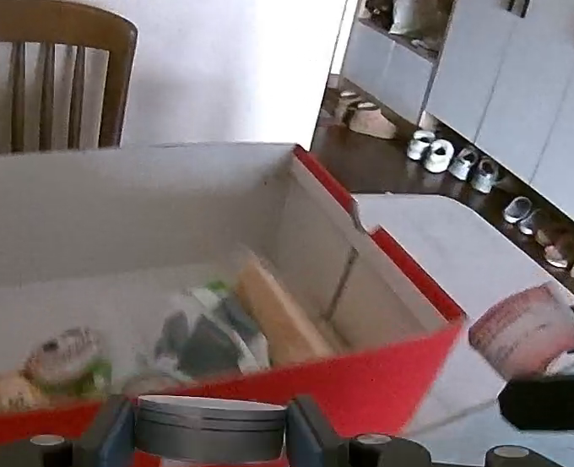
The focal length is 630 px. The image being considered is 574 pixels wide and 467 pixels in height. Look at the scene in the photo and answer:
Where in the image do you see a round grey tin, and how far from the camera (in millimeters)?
(211, 427), 133 millimeters

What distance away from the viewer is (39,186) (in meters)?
0.398

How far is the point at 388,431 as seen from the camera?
393 millimetres

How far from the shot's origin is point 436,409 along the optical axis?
0.435 m

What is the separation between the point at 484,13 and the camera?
7.838 feet

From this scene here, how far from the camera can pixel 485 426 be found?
17.06 inches

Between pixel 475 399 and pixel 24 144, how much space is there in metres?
0.941

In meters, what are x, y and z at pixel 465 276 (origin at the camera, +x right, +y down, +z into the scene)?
(0.173, 0.040, 0.594)

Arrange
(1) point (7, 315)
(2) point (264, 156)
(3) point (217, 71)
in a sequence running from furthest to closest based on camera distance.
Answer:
(3) point (217, 71) → (2) point (264, 156) → (1) point (7, 315)

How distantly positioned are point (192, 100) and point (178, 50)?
12.1 centimetres

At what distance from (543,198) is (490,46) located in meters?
0.641

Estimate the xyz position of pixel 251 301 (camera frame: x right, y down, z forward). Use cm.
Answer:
(-2.3, 4.3, 39.9)

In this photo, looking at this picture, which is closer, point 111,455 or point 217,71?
point 111,455

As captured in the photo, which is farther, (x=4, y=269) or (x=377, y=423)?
(x=4, y=269)

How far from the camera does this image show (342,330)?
45.1cm

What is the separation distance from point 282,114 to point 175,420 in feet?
4.320

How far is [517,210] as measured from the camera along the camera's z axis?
8.082 ft

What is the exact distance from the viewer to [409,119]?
9.388ft
